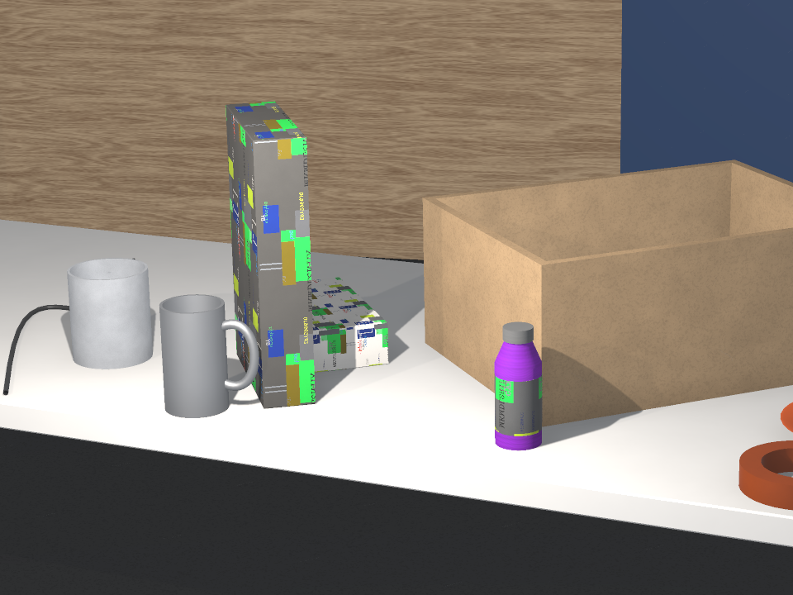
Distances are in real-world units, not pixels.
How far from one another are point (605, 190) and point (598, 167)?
2.815 metres

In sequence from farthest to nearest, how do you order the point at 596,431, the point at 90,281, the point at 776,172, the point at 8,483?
the point at 776,172 > the point at 8,483 > the point at 90,281 > the point at 596,431

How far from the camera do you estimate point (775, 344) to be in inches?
86.80

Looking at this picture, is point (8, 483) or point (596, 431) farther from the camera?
point (8, 483)

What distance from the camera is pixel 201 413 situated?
7.106ft

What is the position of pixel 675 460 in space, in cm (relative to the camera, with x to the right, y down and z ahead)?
(26.9, 15.7, 202.7)

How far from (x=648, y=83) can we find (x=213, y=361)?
247.6 cm

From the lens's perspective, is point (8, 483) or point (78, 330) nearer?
point (78, 330)

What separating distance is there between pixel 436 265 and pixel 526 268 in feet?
0.777

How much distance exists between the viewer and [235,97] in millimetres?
5390

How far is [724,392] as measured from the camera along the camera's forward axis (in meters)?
2.196

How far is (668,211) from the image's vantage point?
2452 mm

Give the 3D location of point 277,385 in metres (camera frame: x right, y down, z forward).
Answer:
(-0.124, 0.091, 2.184)

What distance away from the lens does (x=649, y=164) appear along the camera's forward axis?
4.517 meters

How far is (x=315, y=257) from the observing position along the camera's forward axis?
8.975 feet

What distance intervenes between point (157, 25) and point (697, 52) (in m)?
1.593

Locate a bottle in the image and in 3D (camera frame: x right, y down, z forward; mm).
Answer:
(518, 390), at (118, 90, 2042)

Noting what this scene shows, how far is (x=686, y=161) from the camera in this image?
14.703 ft
